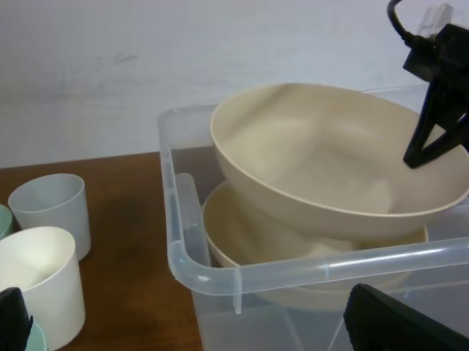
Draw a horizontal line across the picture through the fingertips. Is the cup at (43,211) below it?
no
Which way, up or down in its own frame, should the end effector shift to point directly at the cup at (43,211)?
down
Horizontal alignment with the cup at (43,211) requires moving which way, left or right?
left
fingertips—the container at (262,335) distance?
5 inches
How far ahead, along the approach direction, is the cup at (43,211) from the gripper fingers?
8 inches
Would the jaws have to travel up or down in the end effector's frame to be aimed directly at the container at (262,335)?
down
